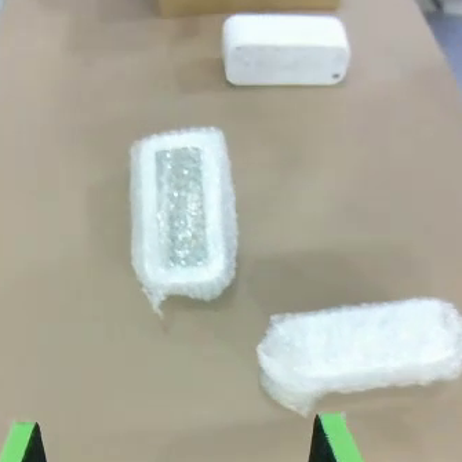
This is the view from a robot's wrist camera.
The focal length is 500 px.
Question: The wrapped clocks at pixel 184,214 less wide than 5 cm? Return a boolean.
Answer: False

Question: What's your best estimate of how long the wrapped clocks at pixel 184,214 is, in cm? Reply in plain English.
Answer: Looks like 14.7 cm.

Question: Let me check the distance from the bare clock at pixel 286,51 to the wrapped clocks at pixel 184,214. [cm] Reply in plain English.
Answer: Looks like 22.5 cm.

